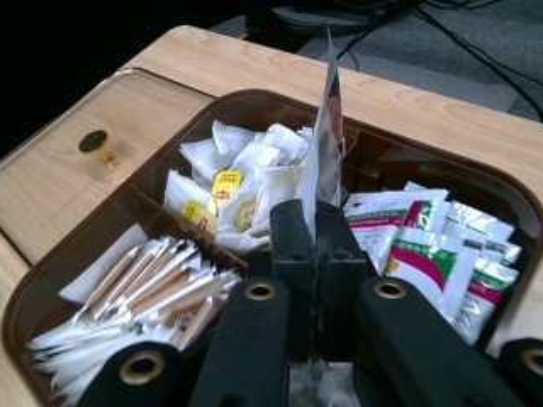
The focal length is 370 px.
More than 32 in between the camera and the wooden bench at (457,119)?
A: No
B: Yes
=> A
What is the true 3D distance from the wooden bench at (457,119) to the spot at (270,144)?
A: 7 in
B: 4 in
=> A
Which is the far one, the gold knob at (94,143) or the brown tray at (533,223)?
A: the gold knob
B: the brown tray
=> A
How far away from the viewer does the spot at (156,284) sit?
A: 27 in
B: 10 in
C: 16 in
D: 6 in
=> B
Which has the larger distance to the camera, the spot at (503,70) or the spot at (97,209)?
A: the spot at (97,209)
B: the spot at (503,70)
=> B
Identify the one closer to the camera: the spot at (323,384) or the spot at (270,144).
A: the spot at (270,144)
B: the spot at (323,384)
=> B
